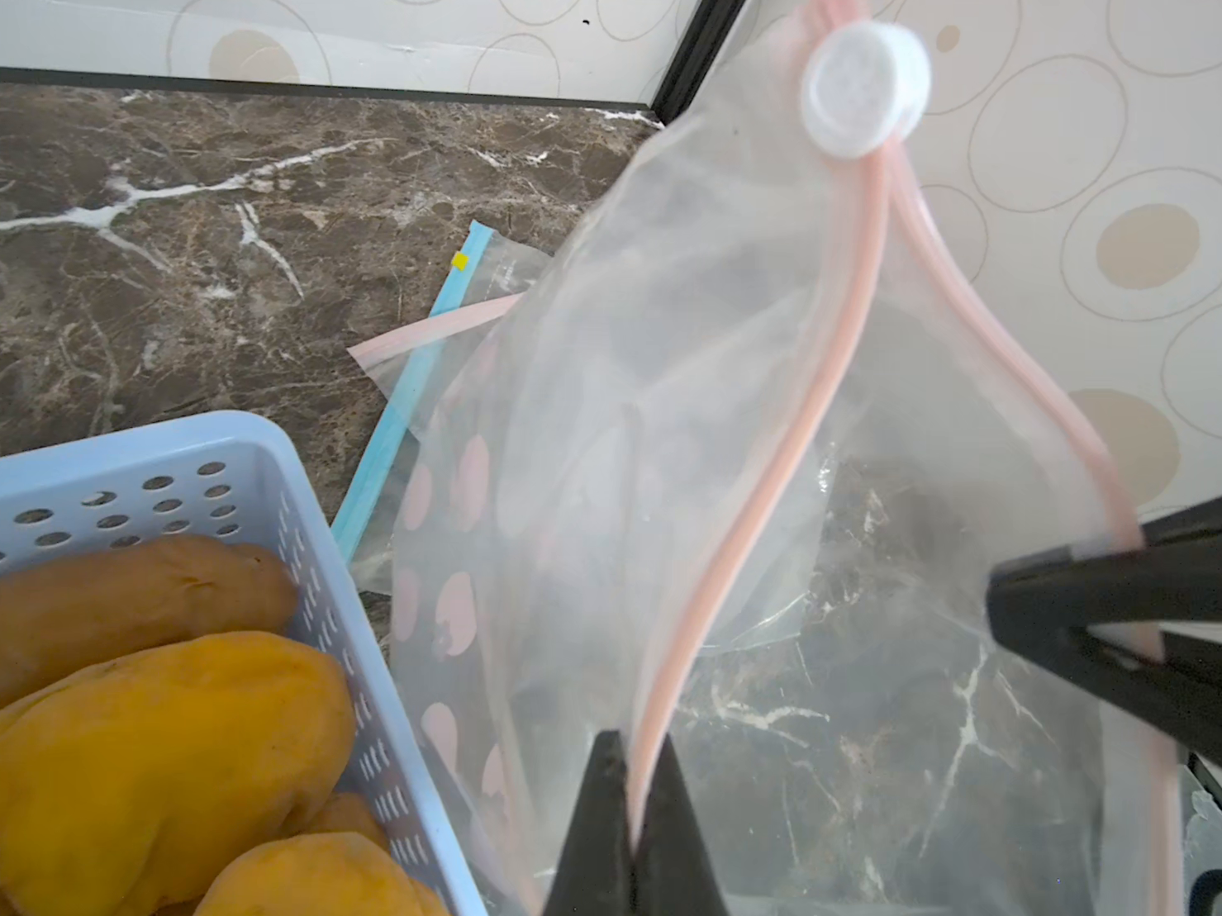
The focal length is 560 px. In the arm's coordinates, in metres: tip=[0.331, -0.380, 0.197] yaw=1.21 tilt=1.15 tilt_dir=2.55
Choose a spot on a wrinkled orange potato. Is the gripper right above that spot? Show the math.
Wrinkled orange potato: pixel (82, 610)
Spot straight below the gripper: (430, 825)
Error right in the image ≈ -0.123 m
Error up in the image ≈ 0.045 m
Image right, in the arm's axes = (cos(yaw), sin(yaw)) = (cos(1.21), sin(1.21)) = (0.353, 0.936)
Image up, in the arm's axes = (-sin(yaw), cos(yaw)) = (-0.936, 0.353)
Move = error right * image right + error up * image up = -0.123 * (0.353, 0.936) + 0.045 * (-0.936, 0.353) = (-0.086, -0.099) m
New position = tip + move = (0.331, -0.380) + (-0.086, -0.099) = (0.245, -0.479) m
Length of the move = sqrt((-0.086)^2 + (-0.099)^2) = 0.131 m
Lined up (within 0.02 m)? 0.131 >= 0.02, so no
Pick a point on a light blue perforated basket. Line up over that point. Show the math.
Light blue perforated basket: pixel (208, 473)
Spot straight below the gripper: (430, 825)
Error right in the image ≈ -0.107 m
Error up in the image ≈ 0.092 m
Image right, in the arm's axes = (cos(yaw), sin(yaw)) = (cos(1.21), sin(1.21)) = (0.353, 0.936)
Image up, in the arm's axes = (-sin(yaw), cos(yaw)) = (-0.936, 0.353)
Move = error right * image right + error up * image up = -0.107 * (0.353, 0.936) + 0.092 * (-0.936, 0.353) = (-0.124, -0.068) m
New position = tip + move = (0.331, -0.380) + (-0.124, -0.068) = (0.207, -0.448) m
Length of the move = sqrt((-0.124)^2 + (-0.068)^2) = 0.141 m
Lined up before moving (within 0.02 m)? 0.141 >= 0.02, so no
